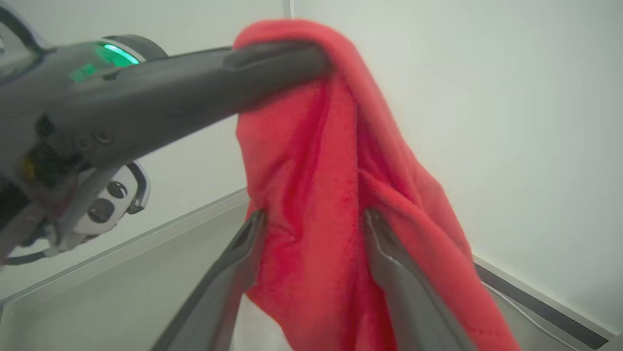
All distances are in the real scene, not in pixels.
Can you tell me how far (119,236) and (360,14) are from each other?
87.8 centimetres

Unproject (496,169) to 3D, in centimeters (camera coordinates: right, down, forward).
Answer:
(38.4, -1.3, 47.7)

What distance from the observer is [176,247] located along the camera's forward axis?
0.72m

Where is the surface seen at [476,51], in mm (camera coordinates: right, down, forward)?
(309, -228, 424)

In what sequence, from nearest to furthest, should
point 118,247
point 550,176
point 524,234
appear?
point 550,176, point 524,234, point 118,247

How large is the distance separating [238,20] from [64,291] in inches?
34.00

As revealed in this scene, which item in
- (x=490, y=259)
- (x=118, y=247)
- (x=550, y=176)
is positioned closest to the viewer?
(x=550, y=176)

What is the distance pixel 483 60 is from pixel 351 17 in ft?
1.08

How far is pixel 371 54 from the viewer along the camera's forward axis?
593 millimetres

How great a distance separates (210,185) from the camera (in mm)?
781

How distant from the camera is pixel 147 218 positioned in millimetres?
700

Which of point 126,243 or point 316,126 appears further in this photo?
point 126,243

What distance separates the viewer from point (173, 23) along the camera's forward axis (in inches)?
21.60

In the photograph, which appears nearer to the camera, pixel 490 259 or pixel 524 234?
pixel 524 234

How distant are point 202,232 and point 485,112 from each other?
81.2 centimetres

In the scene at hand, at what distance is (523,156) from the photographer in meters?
0.43

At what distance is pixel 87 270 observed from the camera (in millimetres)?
641

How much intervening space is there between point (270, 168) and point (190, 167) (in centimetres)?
69.3

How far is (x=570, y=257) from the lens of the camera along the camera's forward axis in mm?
429

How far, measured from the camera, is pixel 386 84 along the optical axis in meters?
0.59

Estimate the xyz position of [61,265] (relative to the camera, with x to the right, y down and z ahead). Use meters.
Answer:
(-0.657, 0.240, 0.607)

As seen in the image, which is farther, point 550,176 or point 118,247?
point 118,247

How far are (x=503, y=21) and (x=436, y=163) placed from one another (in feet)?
0.99
